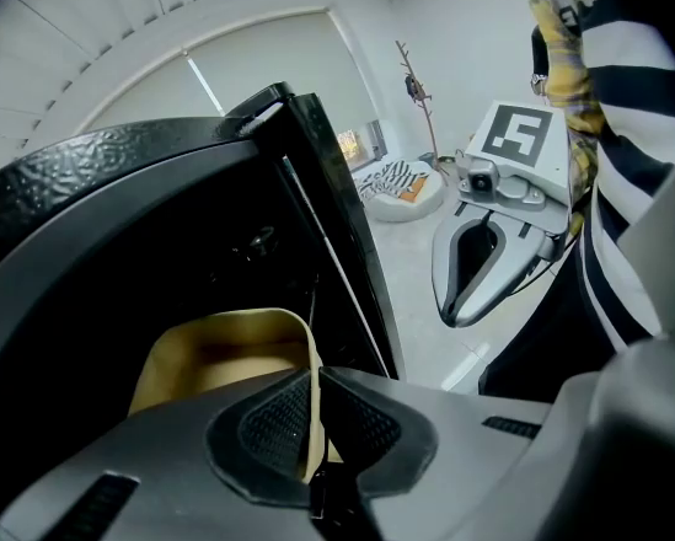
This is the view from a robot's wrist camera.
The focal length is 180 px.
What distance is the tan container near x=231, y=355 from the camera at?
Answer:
0.130 m
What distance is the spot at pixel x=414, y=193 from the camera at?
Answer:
1.520 m
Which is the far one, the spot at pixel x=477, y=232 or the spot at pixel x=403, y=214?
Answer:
the spot at pixel x=403, y=214
